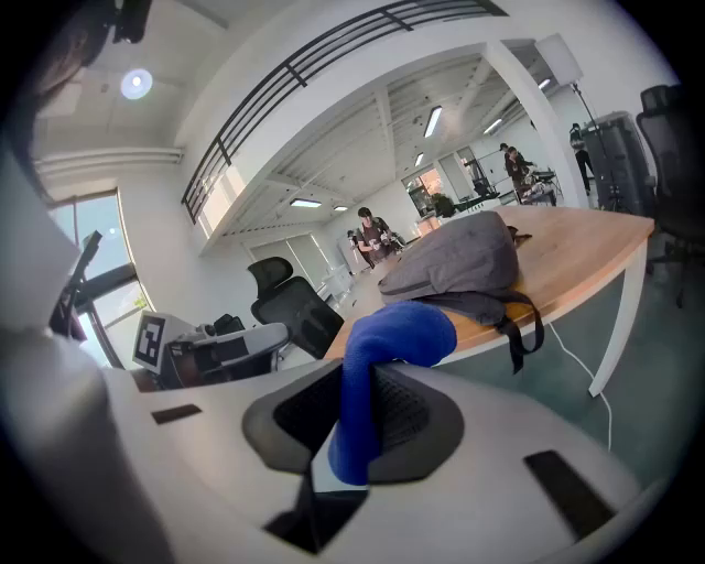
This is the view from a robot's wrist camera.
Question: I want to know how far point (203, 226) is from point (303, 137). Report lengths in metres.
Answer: 2.28m

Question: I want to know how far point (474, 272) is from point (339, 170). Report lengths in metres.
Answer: 3.97m

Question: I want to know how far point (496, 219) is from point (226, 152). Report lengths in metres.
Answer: 3.21m

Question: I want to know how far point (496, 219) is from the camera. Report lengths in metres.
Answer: 0.35m

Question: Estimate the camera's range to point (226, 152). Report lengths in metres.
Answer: 1.79m

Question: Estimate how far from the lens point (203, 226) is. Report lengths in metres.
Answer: 2.26m

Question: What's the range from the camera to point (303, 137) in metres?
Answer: 1.58m

